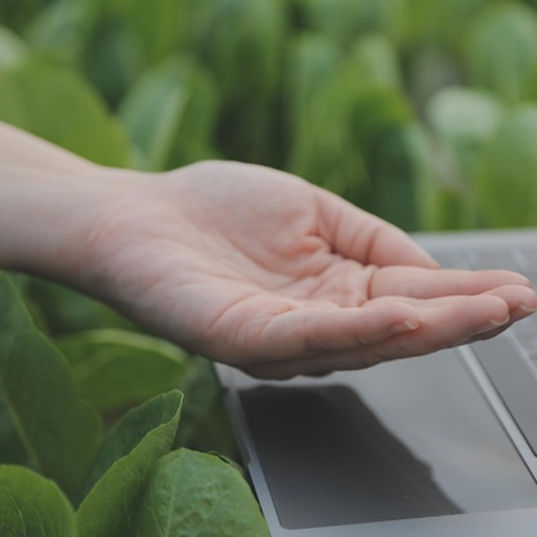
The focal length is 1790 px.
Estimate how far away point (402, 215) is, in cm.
72.7
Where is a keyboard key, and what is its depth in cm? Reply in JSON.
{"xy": [526, 399], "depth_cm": 56.9}
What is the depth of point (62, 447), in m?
0.562
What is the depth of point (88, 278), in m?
0.593
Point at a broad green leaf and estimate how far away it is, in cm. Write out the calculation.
Location: (41, 394)
Edge pixels: (0, 283), (80, 482)
Span in pixels = √((80 - 0)² + (482 - 283)²) = 214 px
True span ≈ 6.6 cm
Distance from the camera = focal length × true span / span in pixels = 1790 × 6.6 / 214 = 55.2 cm
